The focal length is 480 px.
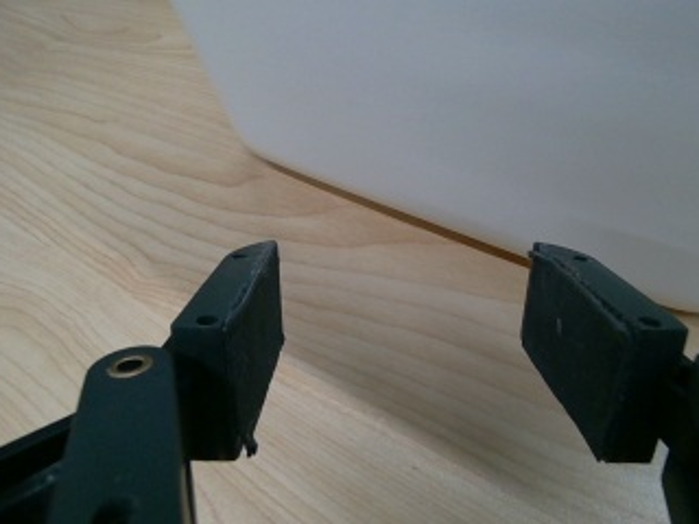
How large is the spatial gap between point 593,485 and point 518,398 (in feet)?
0.10

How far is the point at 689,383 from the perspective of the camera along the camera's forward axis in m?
0.07

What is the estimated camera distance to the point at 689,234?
129mm

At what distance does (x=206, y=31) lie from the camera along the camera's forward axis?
183 millimetres

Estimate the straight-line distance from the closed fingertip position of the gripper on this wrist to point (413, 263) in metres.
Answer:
0.09

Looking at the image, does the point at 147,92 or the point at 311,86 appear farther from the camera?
the point at 147,92

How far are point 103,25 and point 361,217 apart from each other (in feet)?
1.10

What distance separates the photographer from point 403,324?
7.09 inches

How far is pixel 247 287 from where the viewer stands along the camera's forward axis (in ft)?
0.28

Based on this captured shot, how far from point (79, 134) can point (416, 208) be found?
238mm

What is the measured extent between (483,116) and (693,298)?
0.09 meters

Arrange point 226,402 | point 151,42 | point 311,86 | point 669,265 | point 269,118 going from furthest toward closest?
point 151,42
point 269,118
point 311,86
point 669,265
point 226,402

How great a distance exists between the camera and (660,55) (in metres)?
0.10

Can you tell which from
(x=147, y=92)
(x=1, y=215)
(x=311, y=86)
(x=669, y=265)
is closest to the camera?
(x=669, y=265)

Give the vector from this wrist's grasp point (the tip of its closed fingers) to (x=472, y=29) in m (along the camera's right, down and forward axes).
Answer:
(0.018, -0.064, 0.003)

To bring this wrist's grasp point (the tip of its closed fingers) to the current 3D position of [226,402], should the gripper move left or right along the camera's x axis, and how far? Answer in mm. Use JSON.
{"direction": "left", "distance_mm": 31}

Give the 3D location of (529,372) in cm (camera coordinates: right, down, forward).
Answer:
(6.2, 3.8, 16.0)

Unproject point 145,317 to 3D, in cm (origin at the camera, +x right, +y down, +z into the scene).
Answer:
(-8.7, 2.4, 20.6)

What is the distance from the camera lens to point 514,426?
150mm

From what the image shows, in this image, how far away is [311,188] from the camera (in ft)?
0.77

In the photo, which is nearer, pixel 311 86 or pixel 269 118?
pixel 311 86

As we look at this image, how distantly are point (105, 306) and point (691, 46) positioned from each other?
0.732 ft

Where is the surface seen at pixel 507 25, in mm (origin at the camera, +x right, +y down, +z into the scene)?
(37, -55, 109)

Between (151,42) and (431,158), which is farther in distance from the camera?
(151,42)

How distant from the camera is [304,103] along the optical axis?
179mm

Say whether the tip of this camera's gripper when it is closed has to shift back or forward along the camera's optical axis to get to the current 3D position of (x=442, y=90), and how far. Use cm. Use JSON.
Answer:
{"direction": "forward", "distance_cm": 2.4}
